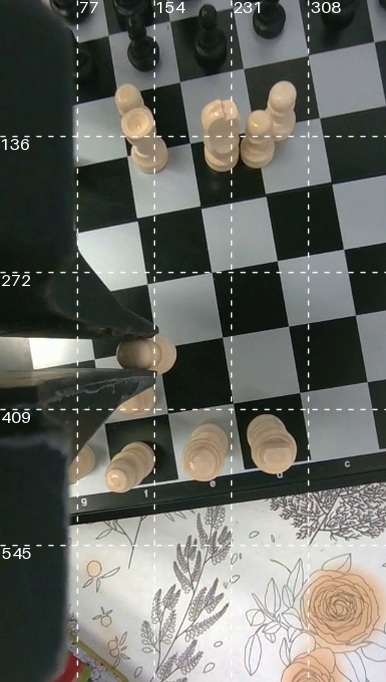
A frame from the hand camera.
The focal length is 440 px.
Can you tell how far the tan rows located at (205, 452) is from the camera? About 6.2 inches.
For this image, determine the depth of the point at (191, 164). About 8.4 inches.
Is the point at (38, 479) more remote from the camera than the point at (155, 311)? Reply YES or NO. NO.
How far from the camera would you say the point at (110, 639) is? About 8.6 inches.
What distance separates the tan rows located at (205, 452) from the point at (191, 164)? About 5.5 inches.
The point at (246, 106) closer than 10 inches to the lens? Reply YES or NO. YES.
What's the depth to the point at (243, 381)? About 8.0 inches.
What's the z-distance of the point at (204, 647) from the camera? About 8.4 inches.
